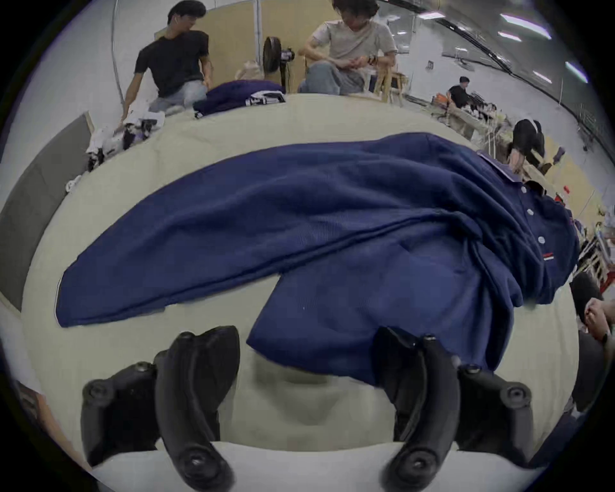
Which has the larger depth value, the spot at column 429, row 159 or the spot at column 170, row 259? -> spot at column 429, row 159
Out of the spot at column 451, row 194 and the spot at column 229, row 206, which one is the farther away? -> spot at column 451, row 194
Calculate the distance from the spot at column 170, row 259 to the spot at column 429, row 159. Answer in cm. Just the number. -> 29.4
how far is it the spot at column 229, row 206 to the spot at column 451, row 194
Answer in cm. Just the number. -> 24.5
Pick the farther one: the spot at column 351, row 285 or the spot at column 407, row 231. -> spot at column 407, row 231
